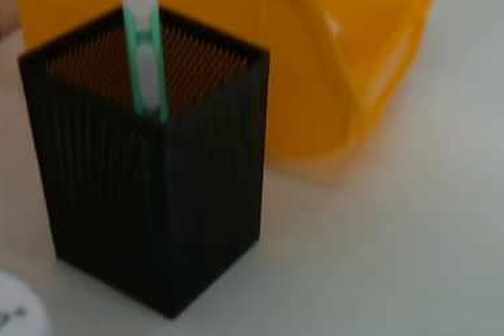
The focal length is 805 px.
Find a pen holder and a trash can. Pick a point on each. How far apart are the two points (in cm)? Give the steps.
Pen holder: pixel (154, 173), depth ~ 30.9 cm
Trash can: pixel (255, 27), depth ~ 40.0 cm
Offset in the image plane ~ 8.8 cm
Depth offset = 40.0 - 30.9 = 9.1 cm
Distance = sqrt(offset in the image plane**2 + depth offset**2) = sqrt(8.8**2 + 9.1**2) = 12.7 cm
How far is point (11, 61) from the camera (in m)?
0.511
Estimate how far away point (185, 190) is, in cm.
32.4
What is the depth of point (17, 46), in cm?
52.6
